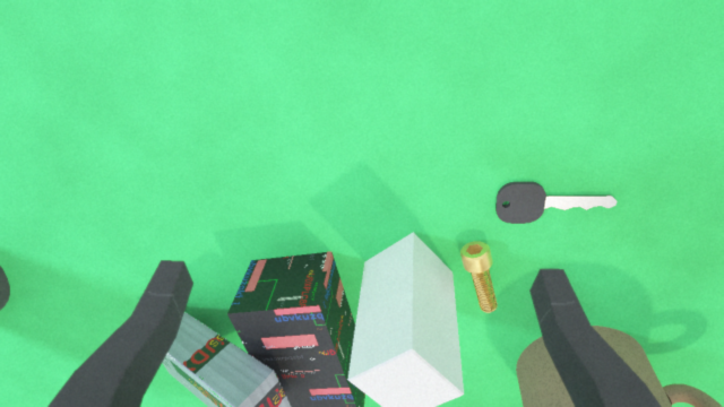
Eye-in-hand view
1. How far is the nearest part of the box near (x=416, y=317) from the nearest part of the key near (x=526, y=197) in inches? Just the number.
1.6
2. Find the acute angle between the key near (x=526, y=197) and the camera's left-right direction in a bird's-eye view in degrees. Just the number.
4
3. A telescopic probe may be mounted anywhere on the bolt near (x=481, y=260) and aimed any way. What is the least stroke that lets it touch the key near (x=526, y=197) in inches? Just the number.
0.6
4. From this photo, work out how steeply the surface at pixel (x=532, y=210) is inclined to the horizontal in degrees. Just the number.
0
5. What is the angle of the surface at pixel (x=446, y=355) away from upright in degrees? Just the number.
0
